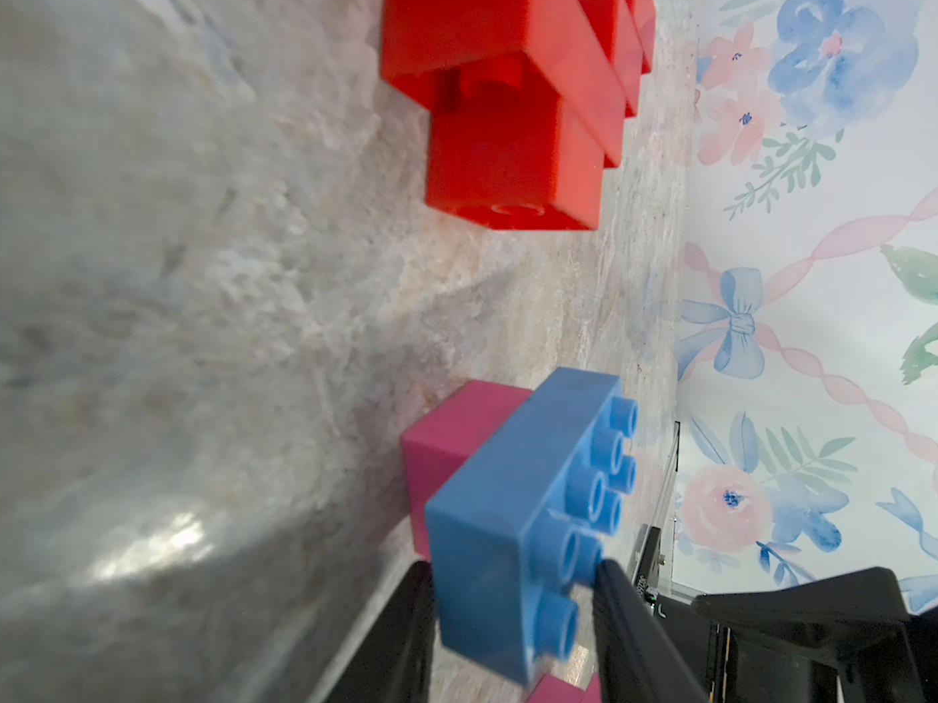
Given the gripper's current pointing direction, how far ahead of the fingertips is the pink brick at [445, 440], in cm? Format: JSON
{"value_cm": 1.2}
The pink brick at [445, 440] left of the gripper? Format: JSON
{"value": true}
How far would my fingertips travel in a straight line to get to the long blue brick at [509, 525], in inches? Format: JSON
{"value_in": 1.2}
